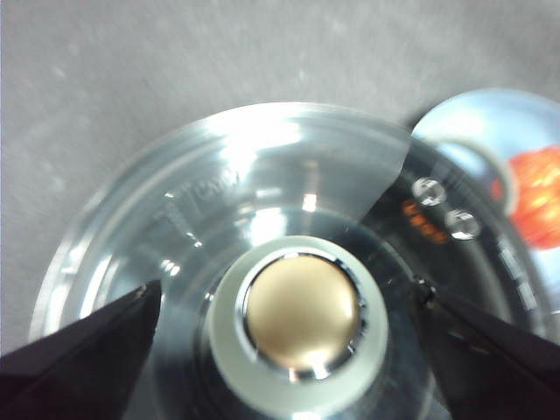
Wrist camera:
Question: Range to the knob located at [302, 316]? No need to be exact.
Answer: 13 centimetres

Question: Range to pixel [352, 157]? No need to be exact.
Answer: 23 centimetres

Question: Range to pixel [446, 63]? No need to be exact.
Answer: 41 centimetres

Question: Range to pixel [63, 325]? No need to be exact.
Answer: 19 centimetres

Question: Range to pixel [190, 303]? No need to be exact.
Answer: 26 centimetres

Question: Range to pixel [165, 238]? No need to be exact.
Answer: 23 centimetres

